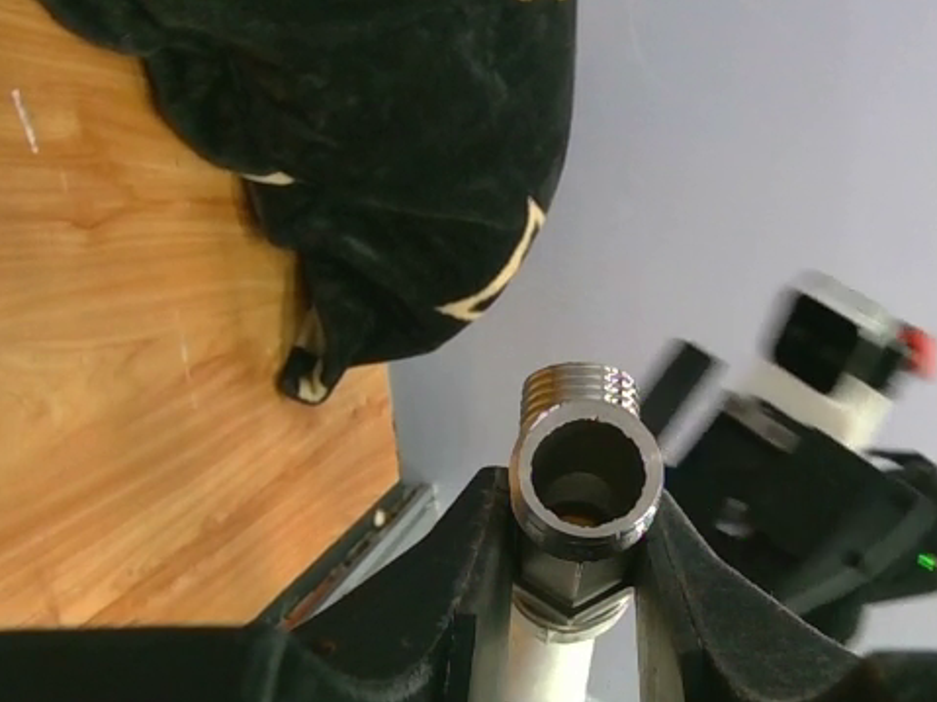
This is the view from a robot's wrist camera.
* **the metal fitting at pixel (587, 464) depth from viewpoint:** 13.5 centimeters
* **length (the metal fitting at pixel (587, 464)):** 4.6 centimeters
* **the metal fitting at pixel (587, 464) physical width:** 2.1 centimeters
